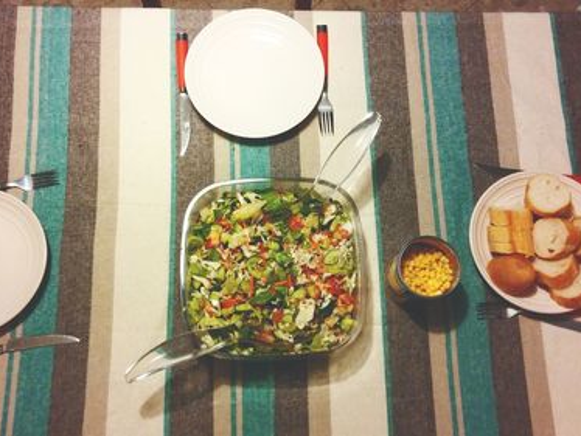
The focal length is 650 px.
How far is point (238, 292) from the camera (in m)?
0.859
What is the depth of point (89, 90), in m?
0.967
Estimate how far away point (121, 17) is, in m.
0.982
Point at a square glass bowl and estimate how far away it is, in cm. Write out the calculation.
Location: (278, 186)
Endpoints: (188, 207), (365, 298)
Size in the image = sqrt((365 - 188)**2 + (298 - 207)**2) = 199 px
True size ~ 27.4 cm
Distance from the camera = focal length * true size / size in the image = 650 * 27.4 / 199 = 89.5 cm
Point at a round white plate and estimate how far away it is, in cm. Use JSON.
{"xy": [514, 199], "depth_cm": 95.0}
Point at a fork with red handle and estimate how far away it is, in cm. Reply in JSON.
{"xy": [5, 185], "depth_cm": 92.8}
